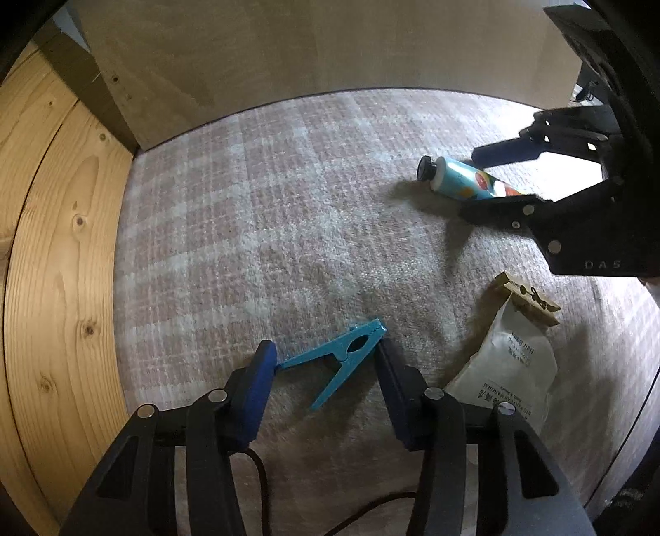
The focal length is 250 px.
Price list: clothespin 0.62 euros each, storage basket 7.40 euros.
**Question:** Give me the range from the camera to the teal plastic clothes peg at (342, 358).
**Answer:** about 11.2 centimetres

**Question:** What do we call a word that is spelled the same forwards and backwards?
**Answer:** It is called a palindrome.

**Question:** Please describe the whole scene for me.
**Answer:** A wide-angle view shows a greyish checked cloth with wooden boards along the left and a plain wooden panel at the top. Black gripper jaws at the bottom are on either side of a blue clothespin, and another black gripper on the right has a small colourful tube with a black cap. A white packet with printed text and a brown folded top lies on the cloth.

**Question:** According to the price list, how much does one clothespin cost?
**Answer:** One clothespin costs 0.62 euros.

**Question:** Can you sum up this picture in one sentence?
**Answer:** Black gripper jaws reach over a checked cloth, with a blue clothespin between one pair and a small tube held by another, while a white packet lies nearby.

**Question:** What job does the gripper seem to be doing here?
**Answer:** Picking up small items

